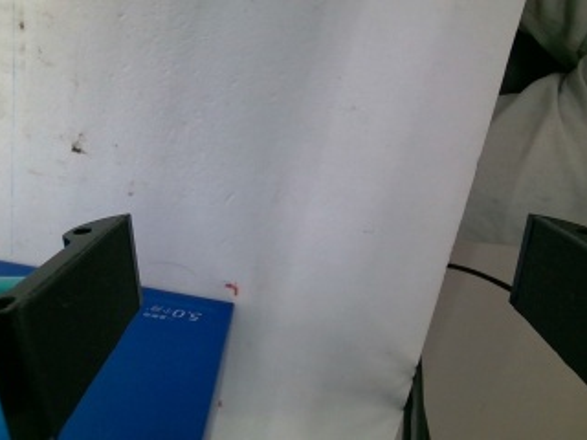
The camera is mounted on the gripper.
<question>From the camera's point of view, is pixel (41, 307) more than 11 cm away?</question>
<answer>Nope.</answer>
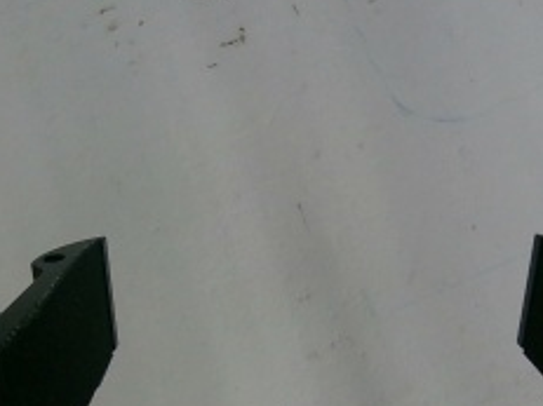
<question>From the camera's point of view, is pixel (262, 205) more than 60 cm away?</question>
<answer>Nope.</answer>
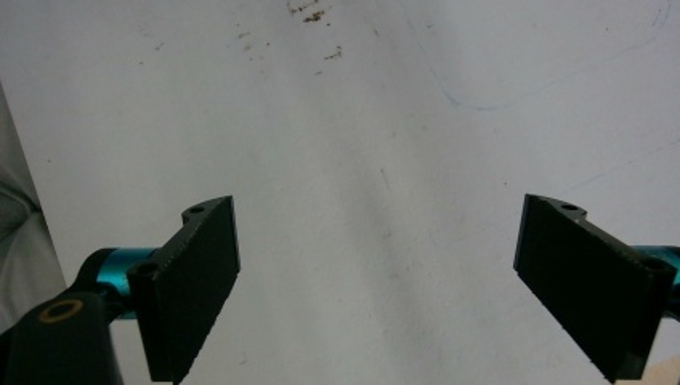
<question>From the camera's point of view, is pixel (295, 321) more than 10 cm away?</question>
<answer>Yep.</answer>
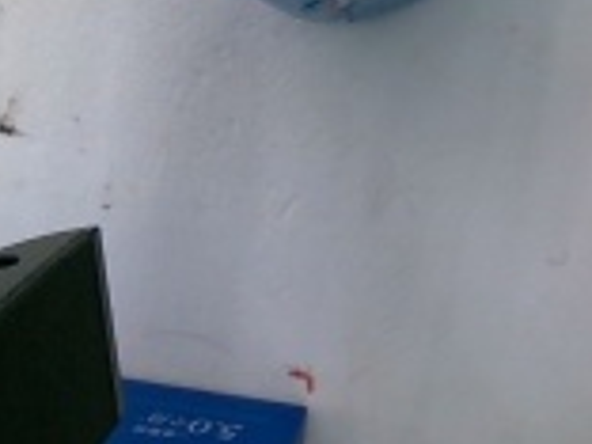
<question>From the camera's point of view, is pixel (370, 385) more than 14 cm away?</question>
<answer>Yep.</answer>
